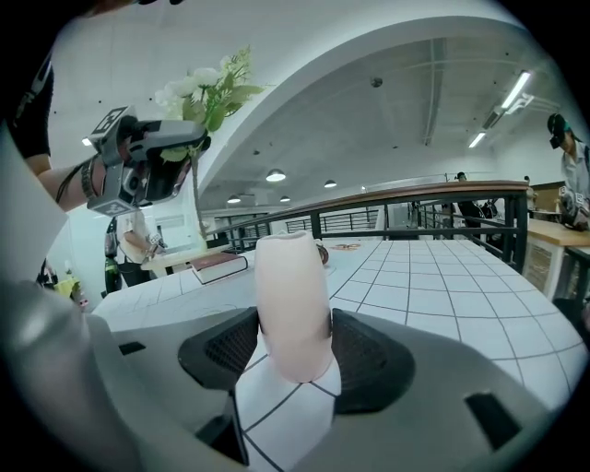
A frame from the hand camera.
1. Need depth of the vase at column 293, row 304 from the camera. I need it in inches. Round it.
3 inches
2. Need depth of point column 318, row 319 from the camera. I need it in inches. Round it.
3 inches
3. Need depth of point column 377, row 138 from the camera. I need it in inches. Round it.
124 inches
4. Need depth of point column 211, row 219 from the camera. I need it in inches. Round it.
211 inches
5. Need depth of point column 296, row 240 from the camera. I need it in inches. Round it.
3 inches
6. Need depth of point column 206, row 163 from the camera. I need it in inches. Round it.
86 inches
